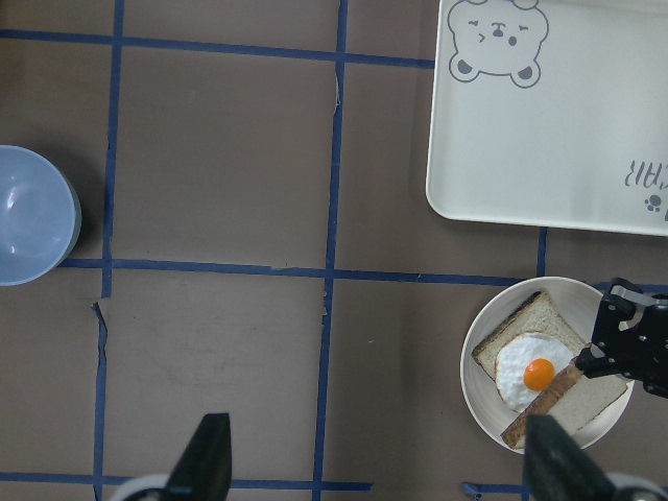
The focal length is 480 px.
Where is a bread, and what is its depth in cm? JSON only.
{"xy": [574, 399], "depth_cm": 43.7}
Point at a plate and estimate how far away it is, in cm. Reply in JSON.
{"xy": [576, 300], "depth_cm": 53.9}
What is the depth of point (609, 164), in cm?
55.2
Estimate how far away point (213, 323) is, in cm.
53.3
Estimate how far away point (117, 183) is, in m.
0.52
